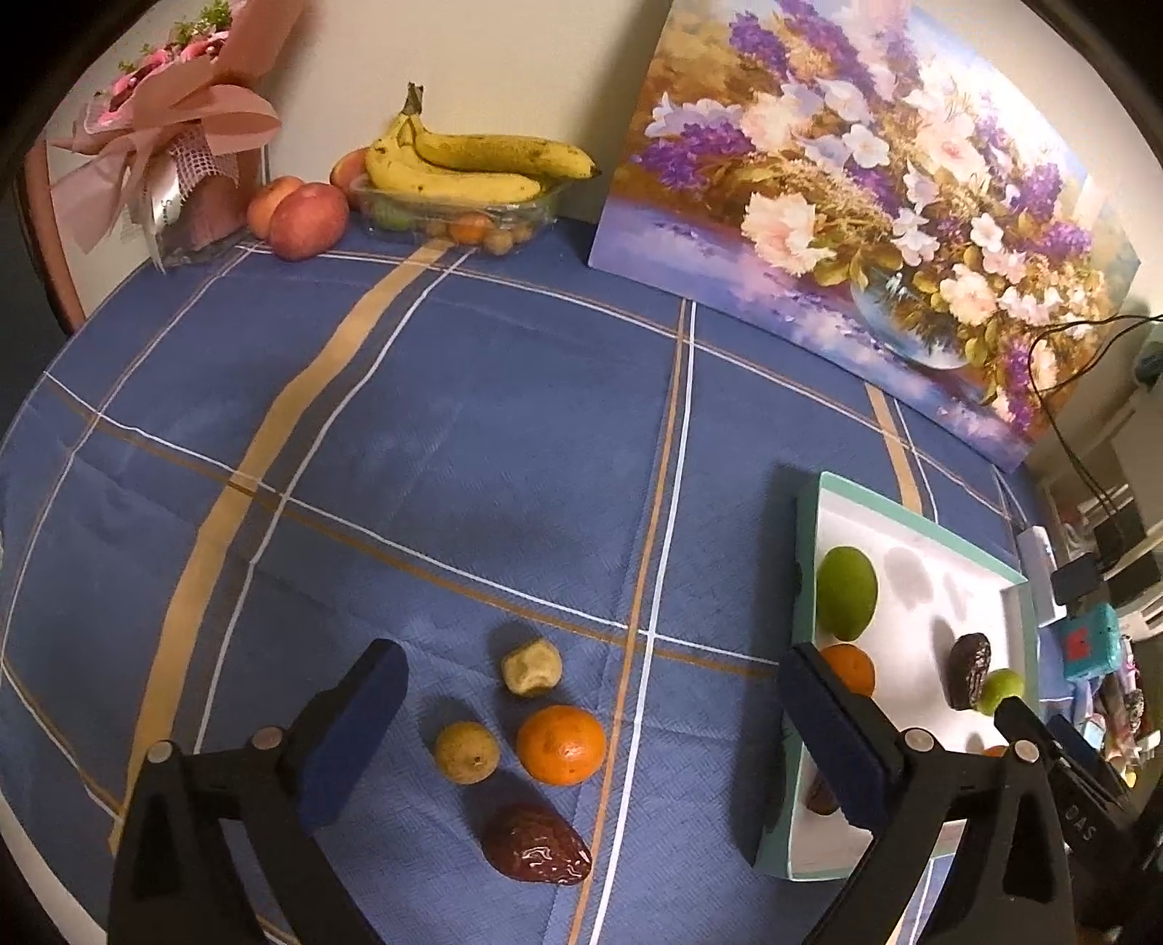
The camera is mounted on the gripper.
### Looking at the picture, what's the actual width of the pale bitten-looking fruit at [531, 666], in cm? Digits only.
2.7

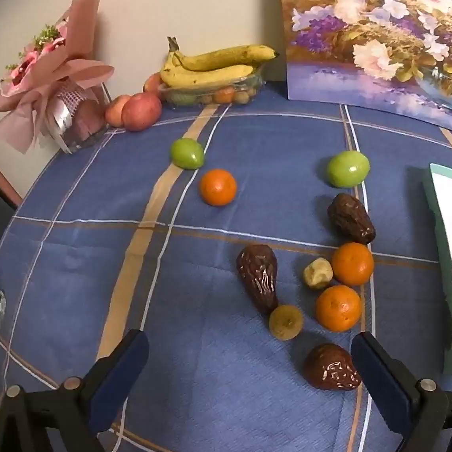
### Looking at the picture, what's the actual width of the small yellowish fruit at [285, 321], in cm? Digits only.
2.6

